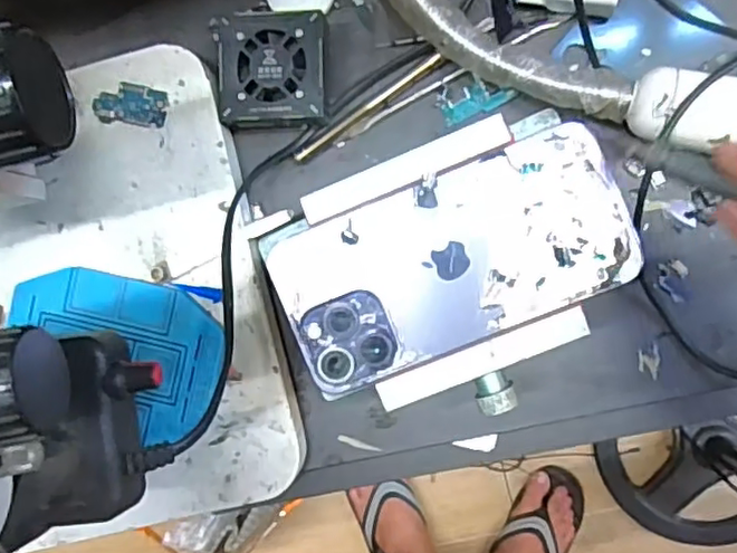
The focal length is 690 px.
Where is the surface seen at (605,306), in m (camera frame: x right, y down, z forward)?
(0.128, 0.016, 0.378)

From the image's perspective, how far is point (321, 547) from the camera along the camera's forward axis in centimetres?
113.3

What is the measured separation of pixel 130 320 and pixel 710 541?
1.05 meters

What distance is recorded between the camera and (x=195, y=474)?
1.222ft

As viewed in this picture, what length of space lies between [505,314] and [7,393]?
0.690ft

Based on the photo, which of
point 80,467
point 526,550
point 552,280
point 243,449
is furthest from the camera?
point 526,550

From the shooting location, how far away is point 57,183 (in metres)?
0.37

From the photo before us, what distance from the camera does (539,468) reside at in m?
1.12

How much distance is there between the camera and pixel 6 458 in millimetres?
223

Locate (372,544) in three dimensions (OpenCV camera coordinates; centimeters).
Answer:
(0.6, 43.3, 111.4)

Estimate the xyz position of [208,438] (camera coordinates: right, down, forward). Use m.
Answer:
(-0.086, 0.087, 0.368)

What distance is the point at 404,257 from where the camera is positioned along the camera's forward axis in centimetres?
32.0

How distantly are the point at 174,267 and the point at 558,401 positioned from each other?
22.1 centimetres

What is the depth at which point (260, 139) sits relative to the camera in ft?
1.30

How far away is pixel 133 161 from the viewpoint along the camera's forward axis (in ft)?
1.22

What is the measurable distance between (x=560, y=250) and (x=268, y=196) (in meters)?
0.17

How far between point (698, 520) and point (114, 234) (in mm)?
1042

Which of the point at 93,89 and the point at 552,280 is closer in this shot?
the point at 552,280

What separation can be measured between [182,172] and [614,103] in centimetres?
22.6

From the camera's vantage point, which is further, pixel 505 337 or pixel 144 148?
pixel 144 148

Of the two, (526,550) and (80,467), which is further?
(526,550)

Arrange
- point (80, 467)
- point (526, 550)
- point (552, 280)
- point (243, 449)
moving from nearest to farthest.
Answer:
1. point (80, 467)
2. point (552, 280)
3. point (243, 449)
4. point (526, 550)

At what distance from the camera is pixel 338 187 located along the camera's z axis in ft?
1.04
